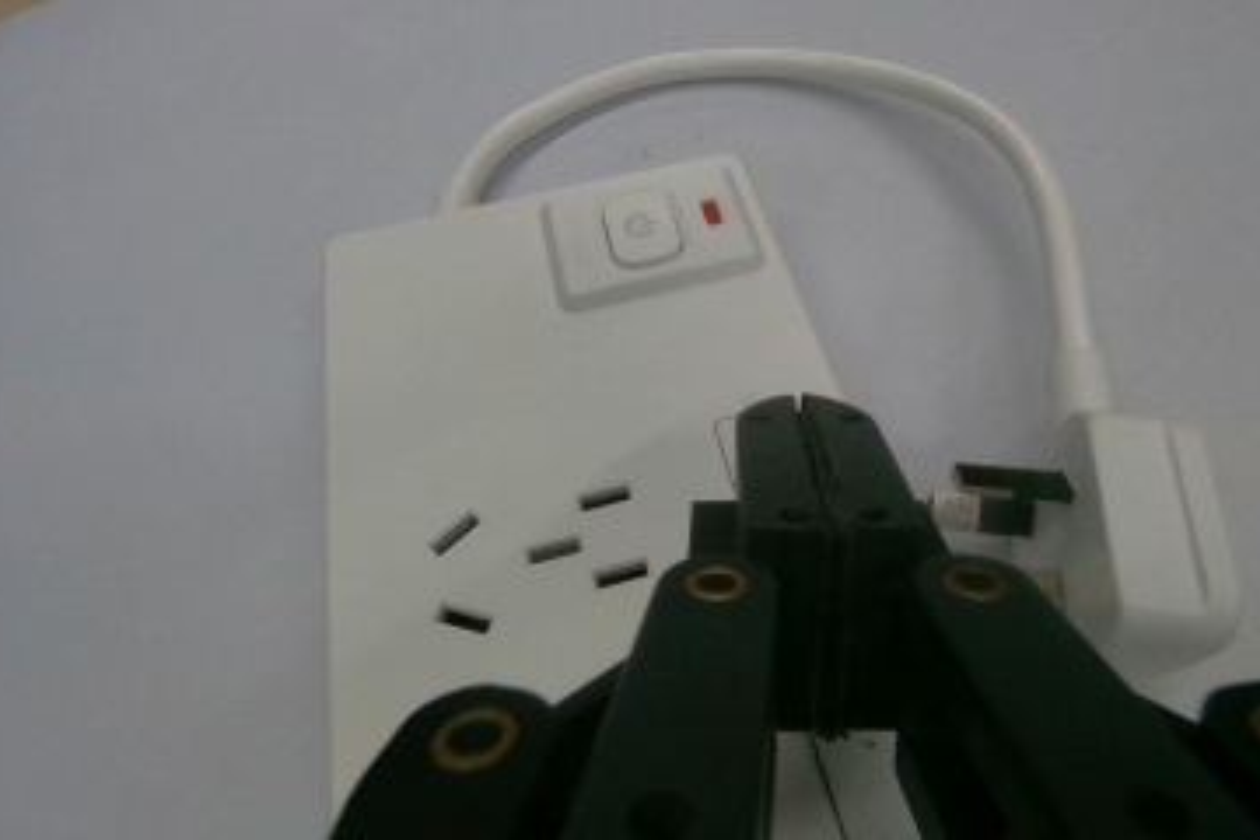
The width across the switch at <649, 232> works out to 1.3 cm.
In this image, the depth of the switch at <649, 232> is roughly 14.3 cm.
